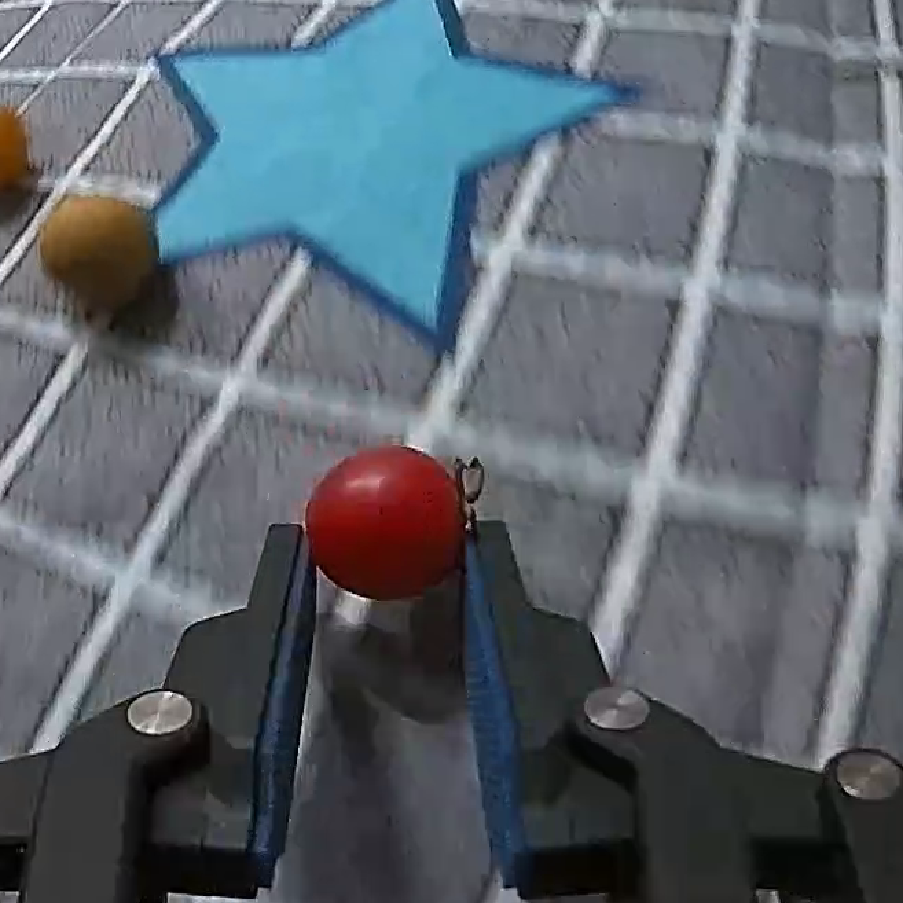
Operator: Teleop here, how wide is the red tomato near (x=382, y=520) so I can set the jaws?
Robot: I'd say 2.1 centimetres.
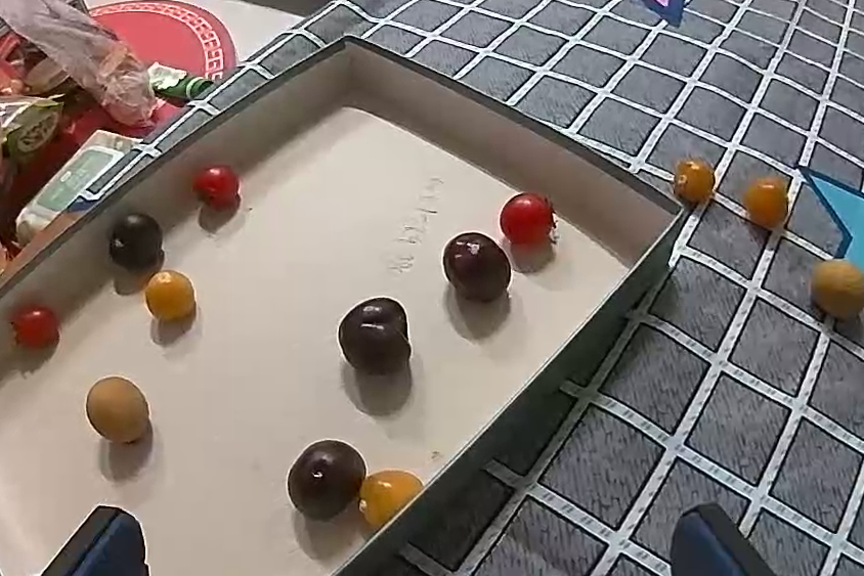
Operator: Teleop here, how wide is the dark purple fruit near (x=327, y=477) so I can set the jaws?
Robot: I'd say 2.3 centimetres.
